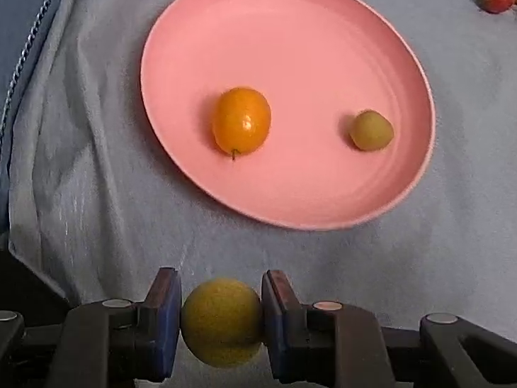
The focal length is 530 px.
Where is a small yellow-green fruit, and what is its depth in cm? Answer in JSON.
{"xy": [222, 321], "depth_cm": 12.7}
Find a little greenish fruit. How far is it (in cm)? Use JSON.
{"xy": [372, 130], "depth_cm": 33.3}
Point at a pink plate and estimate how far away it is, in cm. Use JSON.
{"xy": [287, 20], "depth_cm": 37.7}
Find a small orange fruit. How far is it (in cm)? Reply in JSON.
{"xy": [241, 120], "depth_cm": 30.9}
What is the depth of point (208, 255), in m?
0.298
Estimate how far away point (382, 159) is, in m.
0.339
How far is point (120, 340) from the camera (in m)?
0.099
